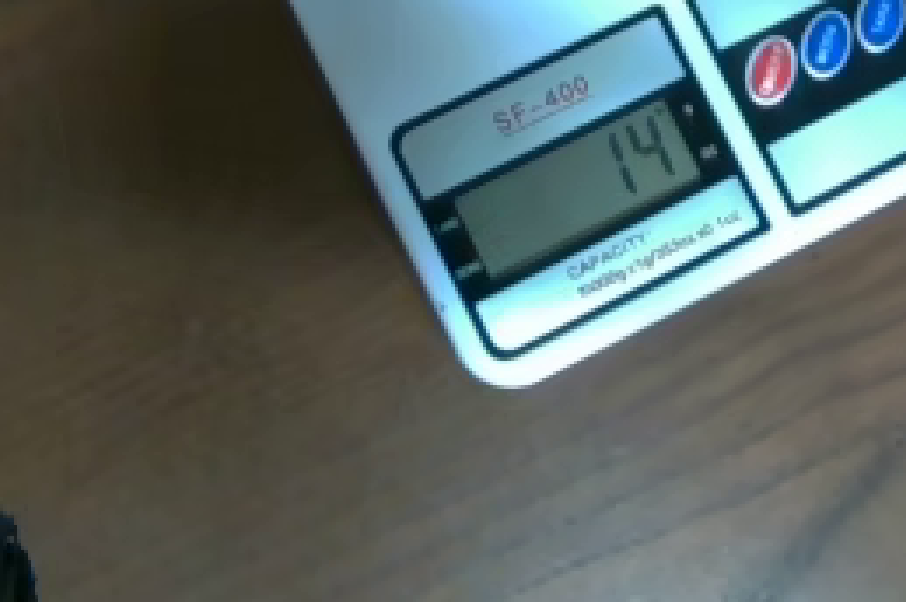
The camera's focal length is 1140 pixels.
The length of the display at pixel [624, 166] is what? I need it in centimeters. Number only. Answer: 5.1
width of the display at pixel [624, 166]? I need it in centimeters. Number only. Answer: 1.9
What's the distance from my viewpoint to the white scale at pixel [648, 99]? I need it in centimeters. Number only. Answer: 25.2
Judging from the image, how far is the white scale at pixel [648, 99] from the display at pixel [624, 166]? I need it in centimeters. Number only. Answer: 1.6
